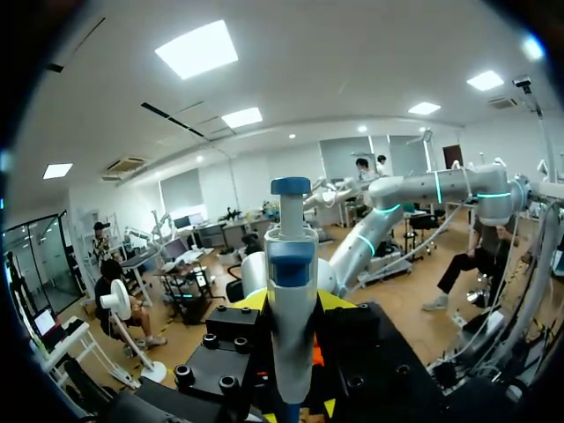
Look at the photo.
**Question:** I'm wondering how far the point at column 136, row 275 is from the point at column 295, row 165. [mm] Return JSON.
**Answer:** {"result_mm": 4639}

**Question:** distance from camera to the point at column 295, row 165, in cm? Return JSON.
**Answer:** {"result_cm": 511.6}

